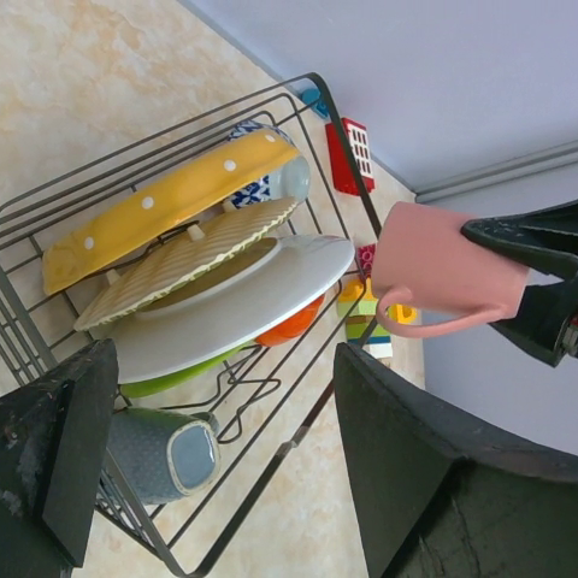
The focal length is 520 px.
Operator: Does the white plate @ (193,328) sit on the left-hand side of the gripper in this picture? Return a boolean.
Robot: True
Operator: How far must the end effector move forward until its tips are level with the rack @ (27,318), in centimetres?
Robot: Close to 7.4cm.
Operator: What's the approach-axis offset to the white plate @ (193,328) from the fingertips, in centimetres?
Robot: Approximately 9.3cm.
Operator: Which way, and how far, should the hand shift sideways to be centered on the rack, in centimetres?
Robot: I'd say 9.7cm to the left.
